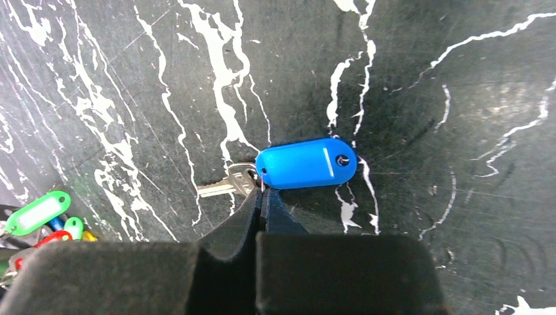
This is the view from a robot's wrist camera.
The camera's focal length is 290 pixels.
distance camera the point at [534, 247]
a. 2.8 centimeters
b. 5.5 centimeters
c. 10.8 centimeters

c

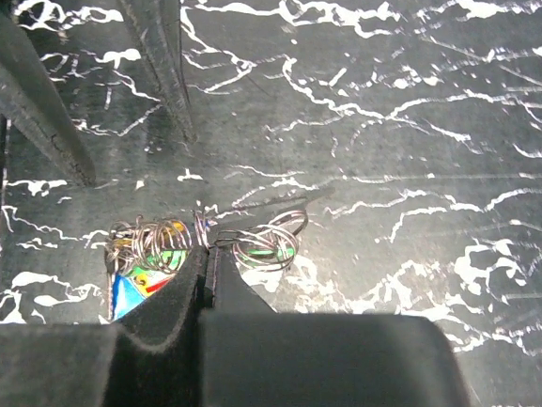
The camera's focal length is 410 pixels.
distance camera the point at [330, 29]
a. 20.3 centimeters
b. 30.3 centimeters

b

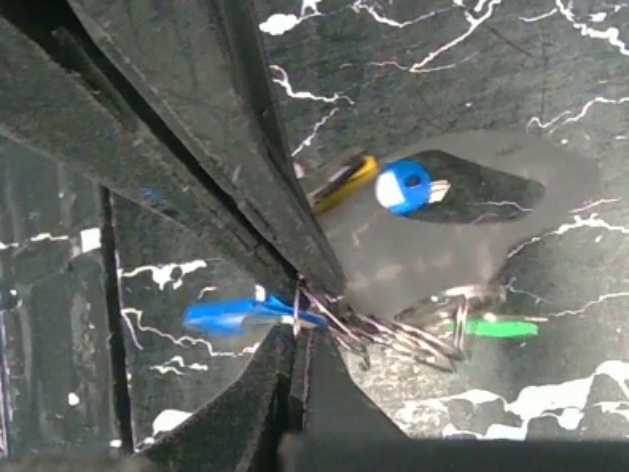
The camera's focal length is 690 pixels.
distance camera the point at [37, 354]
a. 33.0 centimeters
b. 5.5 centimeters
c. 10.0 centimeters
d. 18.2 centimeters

a

